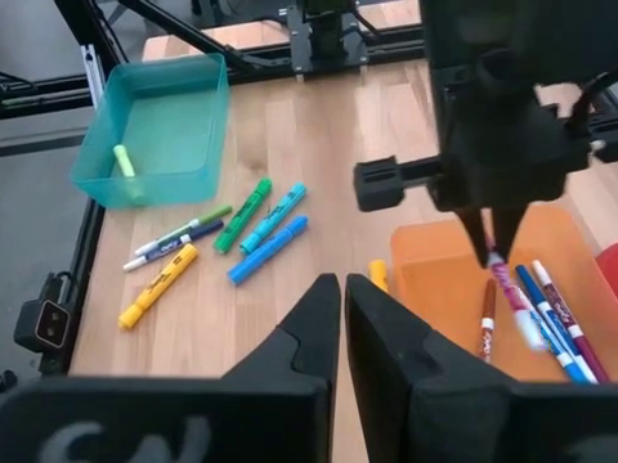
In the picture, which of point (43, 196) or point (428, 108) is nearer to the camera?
point (428, 108)

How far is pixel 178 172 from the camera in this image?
0.53 meters

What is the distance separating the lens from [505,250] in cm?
31.4

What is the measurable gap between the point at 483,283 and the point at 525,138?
0.28 metres

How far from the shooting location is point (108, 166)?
0.62m

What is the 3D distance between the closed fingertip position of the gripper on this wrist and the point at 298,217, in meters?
0.42

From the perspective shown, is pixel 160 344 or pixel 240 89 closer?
pixel 160 344

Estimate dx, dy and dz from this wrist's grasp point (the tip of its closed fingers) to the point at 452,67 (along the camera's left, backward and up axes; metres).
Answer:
(-0.077, -0.144, 0.118)

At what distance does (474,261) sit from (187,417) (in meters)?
0.49

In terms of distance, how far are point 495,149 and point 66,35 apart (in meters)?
3.05

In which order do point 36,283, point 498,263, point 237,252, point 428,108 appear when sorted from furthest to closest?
point 36,283 → point 428,108 → point 237,252 → point 498,263

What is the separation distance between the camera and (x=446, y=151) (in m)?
0.27

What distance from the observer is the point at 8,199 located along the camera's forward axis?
5.967 feet

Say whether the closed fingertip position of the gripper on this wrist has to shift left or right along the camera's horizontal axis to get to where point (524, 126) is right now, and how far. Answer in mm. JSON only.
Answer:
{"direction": "right", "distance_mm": 108}

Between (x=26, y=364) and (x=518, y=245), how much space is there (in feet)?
5.01

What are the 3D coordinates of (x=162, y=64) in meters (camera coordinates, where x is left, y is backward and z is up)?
(0.242, -0.689, 0.276)

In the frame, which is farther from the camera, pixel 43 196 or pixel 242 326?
pixel 43 196

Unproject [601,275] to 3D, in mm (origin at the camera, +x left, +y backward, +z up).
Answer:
(-278, -397, -42)

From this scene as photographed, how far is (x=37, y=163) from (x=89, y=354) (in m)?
1.84

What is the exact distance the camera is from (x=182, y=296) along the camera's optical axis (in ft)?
1.64

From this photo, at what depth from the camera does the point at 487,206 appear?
0.24 m

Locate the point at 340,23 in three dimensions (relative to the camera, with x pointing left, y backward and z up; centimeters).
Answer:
(-5.0, -66.2, 32.9)

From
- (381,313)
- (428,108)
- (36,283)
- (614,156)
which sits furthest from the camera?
(36,283)

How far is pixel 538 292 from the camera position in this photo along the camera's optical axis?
445mm

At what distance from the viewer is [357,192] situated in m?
0.29

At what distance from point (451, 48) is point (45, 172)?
2098 mm

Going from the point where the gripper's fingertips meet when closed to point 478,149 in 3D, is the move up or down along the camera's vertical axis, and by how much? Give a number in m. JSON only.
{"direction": "up", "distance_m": 0.063}
